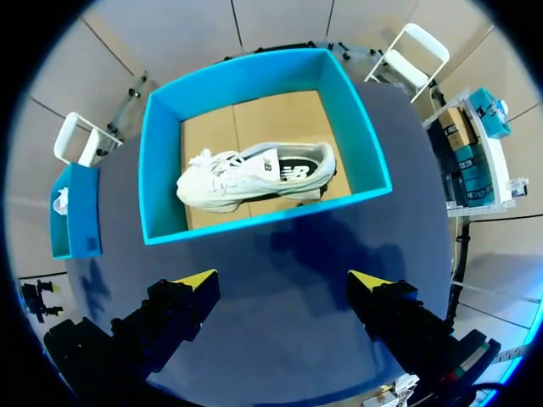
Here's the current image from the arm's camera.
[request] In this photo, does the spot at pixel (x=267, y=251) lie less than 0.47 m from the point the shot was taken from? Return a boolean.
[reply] True
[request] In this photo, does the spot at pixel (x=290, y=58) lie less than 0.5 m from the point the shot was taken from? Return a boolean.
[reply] True
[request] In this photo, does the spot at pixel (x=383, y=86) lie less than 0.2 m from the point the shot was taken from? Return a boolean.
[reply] False
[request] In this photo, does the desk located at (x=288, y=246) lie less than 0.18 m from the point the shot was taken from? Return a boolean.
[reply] False
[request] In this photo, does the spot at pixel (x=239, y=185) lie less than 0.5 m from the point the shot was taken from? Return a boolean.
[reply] True
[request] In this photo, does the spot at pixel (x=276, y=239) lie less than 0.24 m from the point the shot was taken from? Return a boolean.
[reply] False
